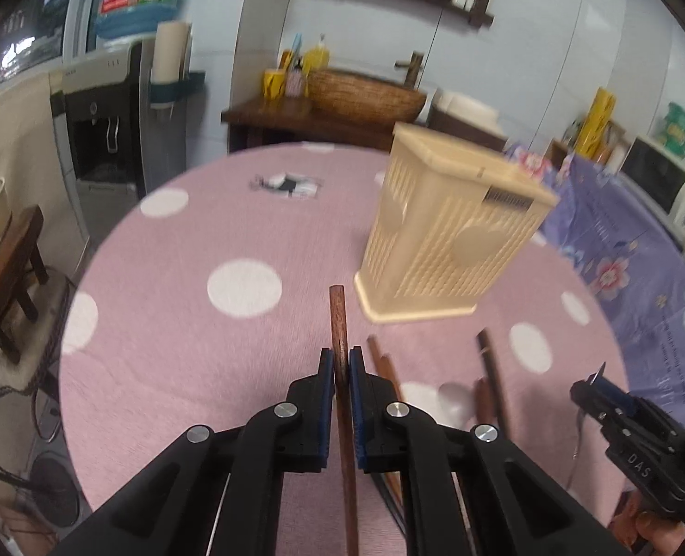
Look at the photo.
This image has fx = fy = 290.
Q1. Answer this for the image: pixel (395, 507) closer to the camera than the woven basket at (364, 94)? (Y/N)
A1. Y.

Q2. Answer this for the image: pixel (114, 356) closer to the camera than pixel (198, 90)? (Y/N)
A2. Y.

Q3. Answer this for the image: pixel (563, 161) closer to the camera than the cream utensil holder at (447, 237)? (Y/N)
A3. N.

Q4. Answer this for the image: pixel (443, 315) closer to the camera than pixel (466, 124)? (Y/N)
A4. Y.

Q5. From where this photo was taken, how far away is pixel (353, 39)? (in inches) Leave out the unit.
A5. 32.3

